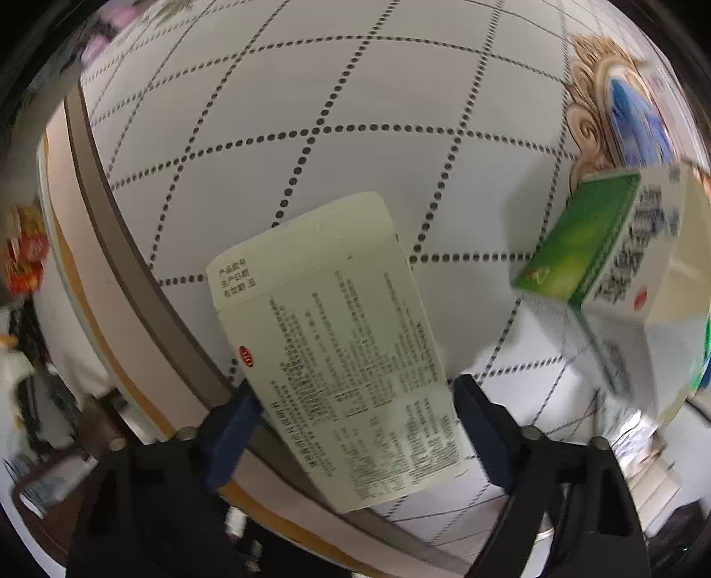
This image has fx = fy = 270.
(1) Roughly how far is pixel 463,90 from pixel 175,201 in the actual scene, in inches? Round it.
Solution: The distance is about 7in.
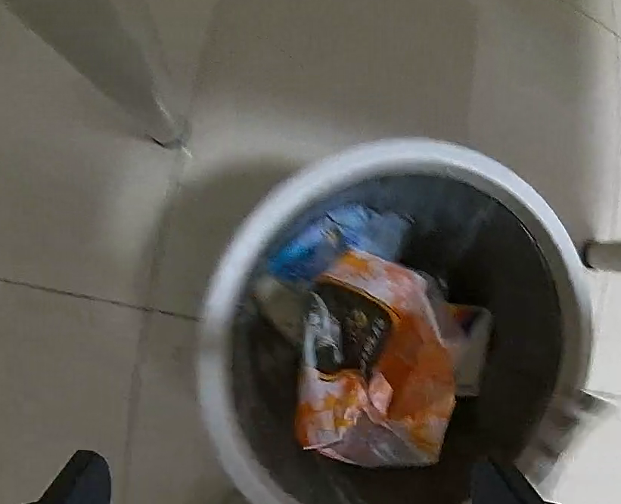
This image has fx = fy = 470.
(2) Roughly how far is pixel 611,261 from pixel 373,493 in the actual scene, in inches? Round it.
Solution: The distance is about 17in.
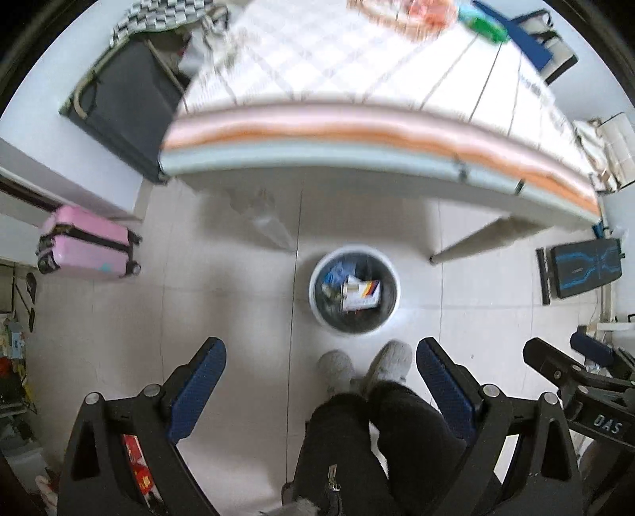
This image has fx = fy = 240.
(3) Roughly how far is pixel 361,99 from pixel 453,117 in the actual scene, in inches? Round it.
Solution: The distance is about 4in.
